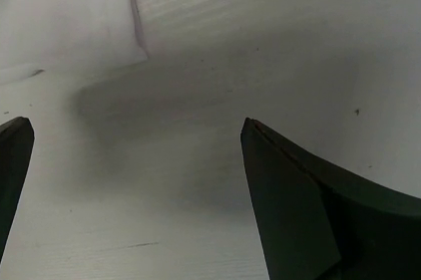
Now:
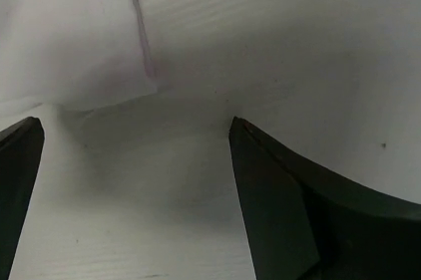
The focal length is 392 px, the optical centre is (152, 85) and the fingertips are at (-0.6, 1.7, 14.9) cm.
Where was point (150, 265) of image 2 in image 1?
[142, 234]
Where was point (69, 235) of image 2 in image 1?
[63, 206]
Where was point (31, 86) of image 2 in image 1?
[30, 53]
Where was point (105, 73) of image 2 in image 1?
[99, 44]
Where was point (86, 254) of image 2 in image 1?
[80, 225]
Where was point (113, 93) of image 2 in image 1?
[108, 62]
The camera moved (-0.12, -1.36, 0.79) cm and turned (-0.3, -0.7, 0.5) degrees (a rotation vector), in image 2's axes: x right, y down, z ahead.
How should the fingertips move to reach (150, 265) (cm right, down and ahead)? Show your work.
In image 1: (142, 234)
Lens distortion: small
Without the rotation = (142, 234) rotated by (0.3, 0.7, -0.5) degrees = (148, 232)
Disparity in y = 232 − 265 = -33 px
Pixels from centre = 232 − 85 = 147 px
Depth = (focal length × move down − pixels from centre × move ahead) / disparity = (392 × (-1.36) − 147 × 0.79) / (-33) = (-533.12 − 116.13) / (-33) = -649.25 / (-33) = 19.7 cm
Right of the camera = (x − centre x) × depth / focal length = (150 − 152) × 19.7 / 392 = -0.1 cm
Down from the camera = (y − centre y) × depth / focal length = (265 − 85) × 19.7 / 392 = 9.0 cm
Offset = (right, down, depth) − fingertips = (-0.1, 9.0, 19.7) − (-0.6, 1.7, 14.9) = (0.5, 7.3, 4.8) cm
Between the fingers? no
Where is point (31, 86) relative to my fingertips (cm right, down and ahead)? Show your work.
In image 1: (30, 53)
Lens distortion: small
Without the rotation = (30, 53) rotated by (0.3, 0.7, -0.5) degrees = (35, 52)
Disparity in y = 52 − 86 = -34 px
Pixels from centre = 52 − 85 = -33 px
Depth = (focal length × move down − pixels from centre × move ahead) / disparity = (392 × (-1.36) − (-33) × 0.79) / (-34) = (-533.12 − (-26.07)) / (-34) = -507.05 / (-34) = 14.9 cm
Right of the camera = (x − centre x) × depth / focal length = (31 − 152) × 14.9 / 392 = -4.6 cm
Down from the camera = (y − centre y) × depth / focal length = (86 − 85) × 14.9 / 392 = 0.0 cm
Offset = (right, down, depth) − fingertips = (-4.6, 0.0, 14.9) − (-0.6, 1.7, 14.9) = (-4.0, -1.7, 0.0) cm
Between the fingers? maybe
